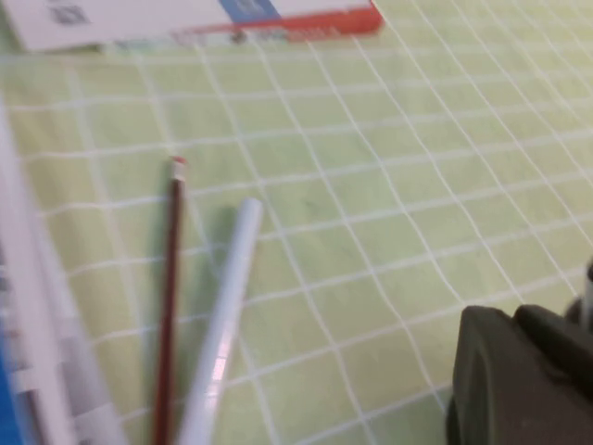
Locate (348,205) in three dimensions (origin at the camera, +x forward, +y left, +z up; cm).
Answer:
(37.0, -3.8, 1.6)

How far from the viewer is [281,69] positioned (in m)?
0.43

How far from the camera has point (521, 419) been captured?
0.229ft

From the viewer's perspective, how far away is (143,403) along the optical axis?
259 mm

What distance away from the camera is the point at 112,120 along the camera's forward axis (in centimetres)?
35.3

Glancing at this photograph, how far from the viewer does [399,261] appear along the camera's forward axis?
355mm

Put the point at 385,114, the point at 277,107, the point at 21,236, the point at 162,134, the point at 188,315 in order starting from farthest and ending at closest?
the point at 385,114 → the point at 277,107 → the point at 162,134 → the point at 188,315 → the point at 21,236

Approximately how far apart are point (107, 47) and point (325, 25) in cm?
17.9

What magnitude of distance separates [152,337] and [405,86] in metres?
0.30

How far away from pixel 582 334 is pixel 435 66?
438 millimetres

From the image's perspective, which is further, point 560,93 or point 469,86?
point 560,93

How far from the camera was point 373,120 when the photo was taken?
0.43 meters

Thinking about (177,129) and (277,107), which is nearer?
(177,129)

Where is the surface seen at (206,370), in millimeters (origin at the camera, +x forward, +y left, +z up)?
(268, 40, -67)

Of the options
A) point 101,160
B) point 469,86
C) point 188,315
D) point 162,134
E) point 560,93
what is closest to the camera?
point 188,315

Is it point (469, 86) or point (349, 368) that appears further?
point (469, 86)

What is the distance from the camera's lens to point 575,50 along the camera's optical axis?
59.6cm

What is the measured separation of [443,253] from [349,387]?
0.401ft

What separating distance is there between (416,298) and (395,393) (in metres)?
0.06

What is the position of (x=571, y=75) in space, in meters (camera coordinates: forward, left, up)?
(0.561, -0.277, 0.153)

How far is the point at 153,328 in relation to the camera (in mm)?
281

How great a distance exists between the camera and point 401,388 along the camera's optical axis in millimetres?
303

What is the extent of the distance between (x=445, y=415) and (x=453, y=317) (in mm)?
63
